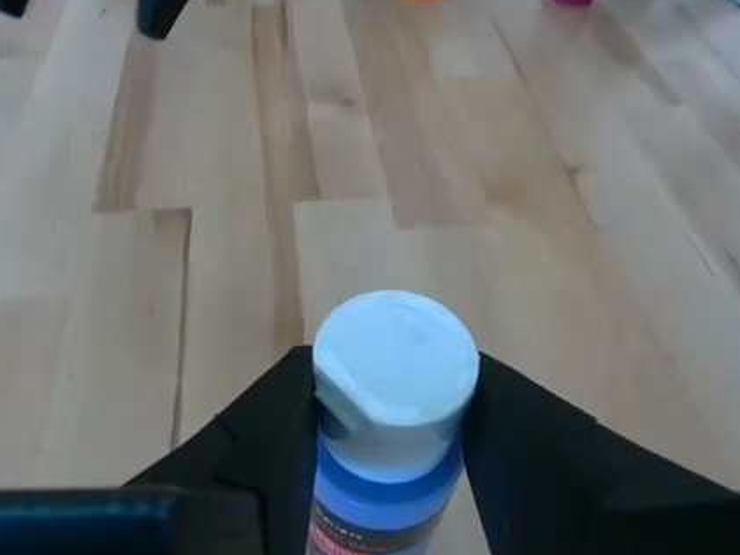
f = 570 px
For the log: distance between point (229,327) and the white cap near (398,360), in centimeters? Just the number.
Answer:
13.1
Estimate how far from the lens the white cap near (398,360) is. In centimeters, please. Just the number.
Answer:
9.2
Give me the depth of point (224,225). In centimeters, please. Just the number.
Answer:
24.0
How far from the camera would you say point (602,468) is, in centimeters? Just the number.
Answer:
6.5
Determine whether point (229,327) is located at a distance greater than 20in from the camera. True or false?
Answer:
False.
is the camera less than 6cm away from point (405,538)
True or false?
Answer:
False.
